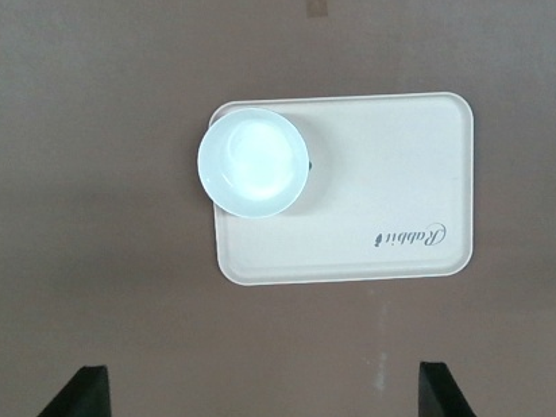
Let me know the depth of the bowl at (253, 161). 59.6 cm
Camera distance of point (452, 316)? 64.7 cm
Give me the range from the camera to the tray at (402, 184). 61.3 cm
Point (545, 34) is how far from the camera? 57.3 cm
Tell me the distance between the camera and point (529, 366). 65.8 cm
the depth at point (358, 208)? 62.1 cm
What's the distance to point (307, 262) from the camera position? 63.7 cm
